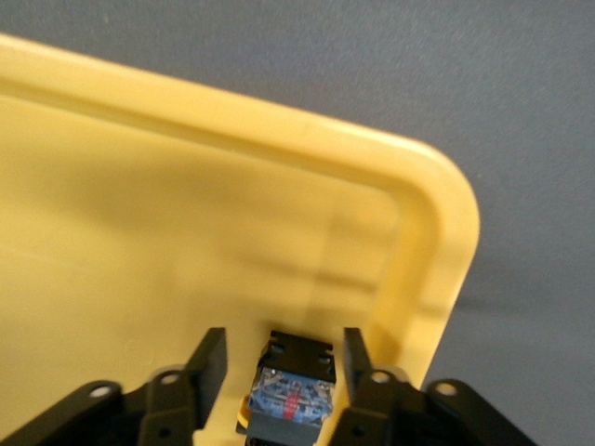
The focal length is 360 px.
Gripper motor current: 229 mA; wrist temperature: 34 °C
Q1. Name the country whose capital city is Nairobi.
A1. Nairobi is the capital of Kenya.

Q2. So which is further, point (15, 312) or the point at (289, 395)? Reply in plain English.
A2. Farther: point (15, 312)

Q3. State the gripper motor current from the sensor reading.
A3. The gripper motor current is 229 mA.

Q4. Compute the depth of point (469, 92) in camera coordinates. Reply in plain English.
A4. That's 0.148 meters.

Q5. Depth of point (429, 393) from the viewer? Reply in plain English.
A5. Around 0.105 meters.

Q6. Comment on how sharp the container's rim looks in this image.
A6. Soft and slightly out of focus.

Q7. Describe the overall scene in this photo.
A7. A wrist or gripper camera looks down at the rounded corner of a shallow yellow container resting on a plain grey surface. Two black gripper fingers reach in from the bottom edge, with a small block-shaped item between them. The item has a black top, a clear section showing blue and red inside, and a dark lower part.

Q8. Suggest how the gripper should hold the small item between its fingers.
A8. Gently, by its opposite sides.

